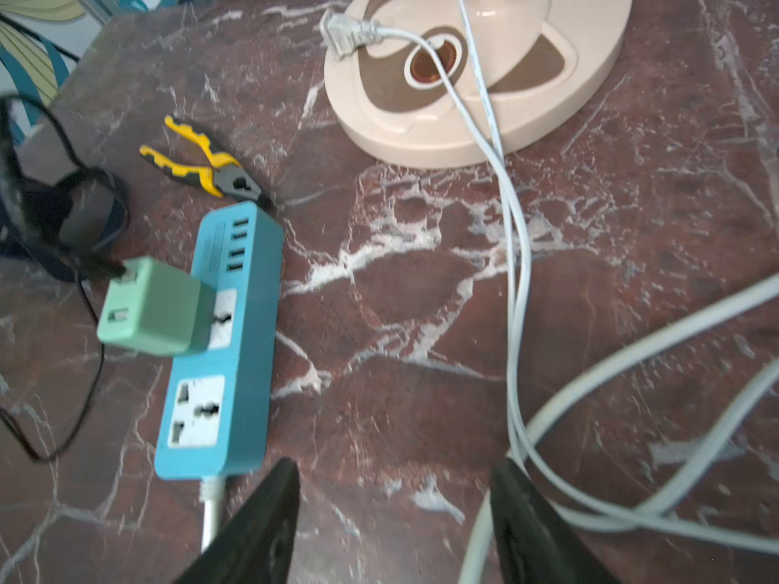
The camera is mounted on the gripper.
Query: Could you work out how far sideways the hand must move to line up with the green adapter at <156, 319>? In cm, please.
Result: Left by 12.2 centimetres
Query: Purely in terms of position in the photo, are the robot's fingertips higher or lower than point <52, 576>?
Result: Higher
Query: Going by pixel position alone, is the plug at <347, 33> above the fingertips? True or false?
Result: True
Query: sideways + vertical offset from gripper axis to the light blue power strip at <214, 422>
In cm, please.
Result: Left by 9.8 centimetres; down by 5.2 centimetres
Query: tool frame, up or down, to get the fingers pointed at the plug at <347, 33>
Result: Up
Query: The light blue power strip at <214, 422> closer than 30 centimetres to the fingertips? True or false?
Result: True
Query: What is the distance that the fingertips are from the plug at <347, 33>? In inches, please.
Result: 10.9 inches
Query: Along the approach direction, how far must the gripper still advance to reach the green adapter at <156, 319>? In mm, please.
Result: 79 millimetres
